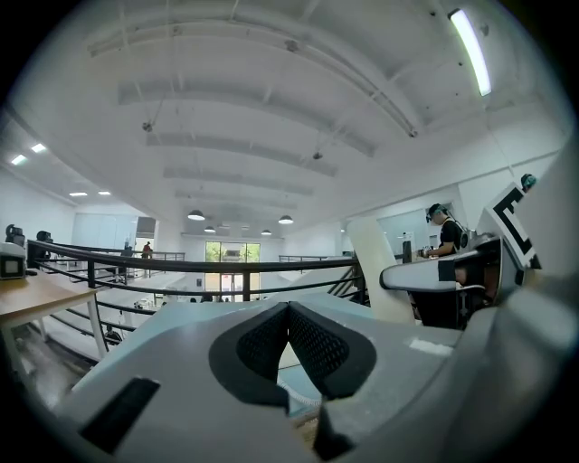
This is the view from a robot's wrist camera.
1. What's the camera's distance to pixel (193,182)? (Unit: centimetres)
Pixel (193,182) sits about 429.1cm away.
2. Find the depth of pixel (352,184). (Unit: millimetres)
I'd say 3929mm.
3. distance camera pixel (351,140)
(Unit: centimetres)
I'd estimate 279.5cm.
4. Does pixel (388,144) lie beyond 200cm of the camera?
Yes
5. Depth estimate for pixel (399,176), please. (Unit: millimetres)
Depth: 2684mm.
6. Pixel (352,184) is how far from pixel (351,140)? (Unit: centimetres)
That's roughly 143.4cm.
